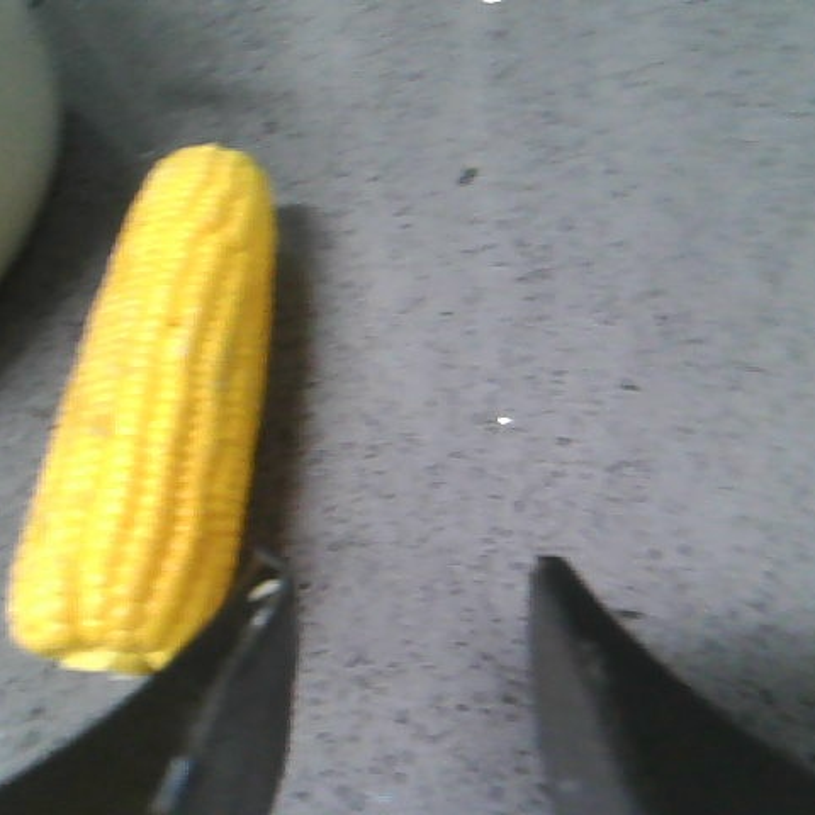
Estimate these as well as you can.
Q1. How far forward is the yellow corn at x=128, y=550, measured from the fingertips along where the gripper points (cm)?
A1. 6.6 cm in the pointing direction.

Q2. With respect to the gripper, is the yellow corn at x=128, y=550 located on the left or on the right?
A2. Confirmed: left.

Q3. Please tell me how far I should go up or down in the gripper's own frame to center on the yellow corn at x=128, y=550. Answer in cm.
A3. Move the gripper 2.9 cm down.

